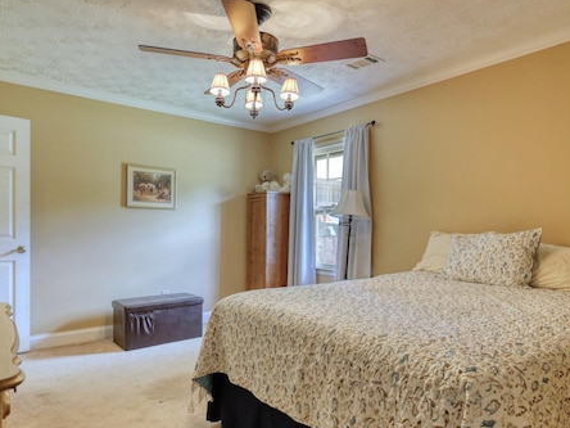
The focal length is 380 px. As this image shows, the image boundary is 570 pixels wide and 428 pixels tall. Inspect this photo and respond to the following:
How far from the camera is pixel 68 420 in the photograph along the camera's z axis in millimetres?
2203

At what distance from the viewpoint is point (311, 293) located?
6.94 ft

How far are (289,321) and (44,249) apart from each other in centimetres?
295

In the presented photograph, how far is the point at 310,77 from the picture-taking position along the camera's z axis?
133 inches

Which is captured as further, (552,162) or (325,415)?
(552,162)

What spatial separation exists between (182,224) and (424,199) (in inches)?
105

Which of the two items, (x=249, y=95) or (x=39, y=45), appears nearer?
(x=249, y=95)

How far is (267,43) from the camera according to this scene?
7.58 feet

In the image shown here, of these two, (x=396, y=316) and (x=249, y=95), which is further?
(x=249, y=95)

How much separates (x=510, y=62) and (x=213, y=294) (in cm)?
377

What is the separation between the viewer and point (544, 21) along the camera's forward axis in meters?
2.49

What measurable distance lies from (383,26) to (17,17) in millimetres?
2376

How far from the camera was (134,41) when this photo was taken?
2759 mm

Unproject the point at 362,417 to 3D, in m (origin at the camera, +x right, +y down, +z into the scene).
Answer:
(0.27, 0.71, 1.30)

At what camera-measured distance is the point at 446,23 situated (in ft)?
8.29

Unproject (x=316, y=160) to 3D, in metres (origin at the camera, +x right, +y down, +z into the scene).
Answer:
(0.37, -0.64, 4.53)

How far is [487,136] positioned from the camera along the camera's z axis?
3.03 m

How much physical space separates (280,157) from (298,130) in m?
0.45

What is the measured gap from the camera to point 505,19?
247cm

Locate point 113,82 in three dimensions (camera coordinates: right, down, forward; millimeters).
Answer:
(-1615, -1225, 3539)

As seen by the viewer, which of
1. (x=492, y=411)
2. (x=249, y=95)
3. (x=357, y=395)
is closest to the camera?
(x=492, y=411)

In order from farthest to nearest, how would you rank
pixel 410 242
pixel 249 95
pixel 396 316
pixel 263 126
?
1. pixel 263 126
2. pixel 410 242
3. pixel 249 95
4. pixel 396 316

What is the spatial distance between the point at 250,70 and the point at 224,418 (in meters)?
1.96
